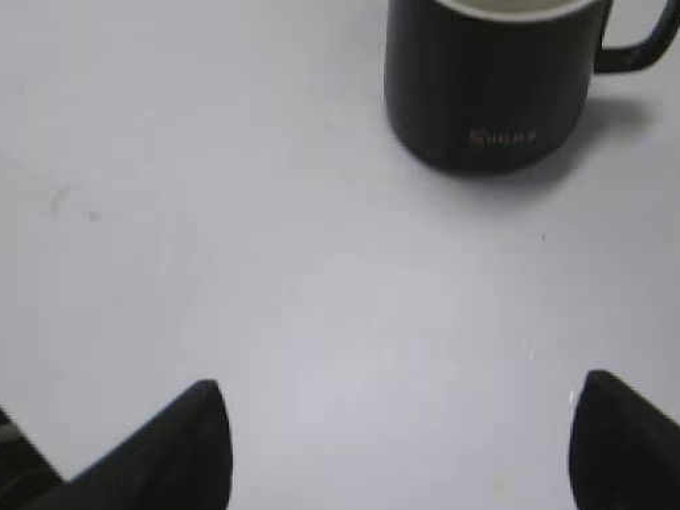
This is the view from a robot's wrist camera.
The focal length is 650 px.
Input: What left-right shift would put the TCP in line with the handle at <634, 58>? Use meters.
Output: 0.101 m to the right
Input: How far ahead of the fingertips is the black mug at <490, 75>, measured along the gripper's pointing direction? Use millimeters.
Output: 145 mm
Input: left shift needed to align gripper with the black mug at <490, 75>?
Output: No
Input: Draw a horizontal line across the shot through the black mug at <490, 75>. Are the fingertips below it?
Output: Yes
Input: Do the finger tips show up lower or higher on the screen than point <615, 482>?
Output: Higher
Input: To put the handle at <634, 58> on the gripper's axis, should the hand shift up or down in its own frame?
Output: Up
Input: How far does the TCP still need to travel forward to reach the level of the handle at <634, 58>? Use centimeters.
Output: 19.2 cm
